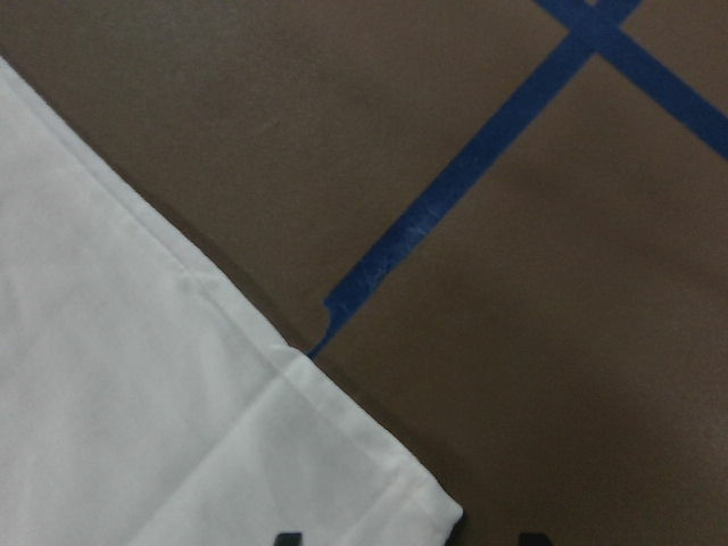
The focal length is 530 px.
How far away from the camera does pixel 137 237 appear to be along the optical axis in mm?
172

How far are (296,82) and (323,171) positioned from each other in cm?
3.1

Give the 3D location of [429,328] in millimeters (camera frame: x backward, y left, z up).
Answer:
(-162, -20, -18)

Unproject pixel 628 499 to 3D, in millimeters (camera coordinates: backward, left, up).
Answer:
(-153, -77, -67)

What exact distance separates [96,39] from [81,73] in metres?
0.013

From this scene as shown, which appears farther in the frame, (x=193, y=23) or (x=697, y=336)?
(x=193, y=23)

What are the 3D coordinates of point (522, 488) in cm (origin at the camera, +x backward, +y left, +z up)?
(-15.6, -4.7, -6.4)

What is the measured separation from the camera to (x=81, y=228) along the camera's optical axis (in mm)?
175

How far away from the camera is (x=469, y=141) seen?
165 mm

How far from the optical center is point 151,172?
175 mm

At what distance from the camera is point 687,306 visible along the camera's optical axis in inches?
6.10

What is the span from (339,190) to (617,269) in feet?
0.289

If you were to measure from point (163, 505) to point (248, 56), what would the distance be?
147mm

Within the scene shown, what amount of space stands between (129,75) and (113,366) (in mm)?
98

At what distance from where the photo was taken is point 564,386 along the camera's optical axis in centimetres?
15.7

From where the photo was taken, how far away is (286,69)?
0.566ft

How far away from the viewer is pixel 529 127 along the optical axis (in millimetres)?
163

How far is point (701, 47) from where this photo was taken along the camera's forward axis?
0.525ft

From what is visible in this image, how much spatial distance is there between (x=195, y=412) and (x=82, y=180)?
0.283 feet

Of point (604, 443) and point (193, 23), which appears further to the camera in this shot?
point (193, 23)
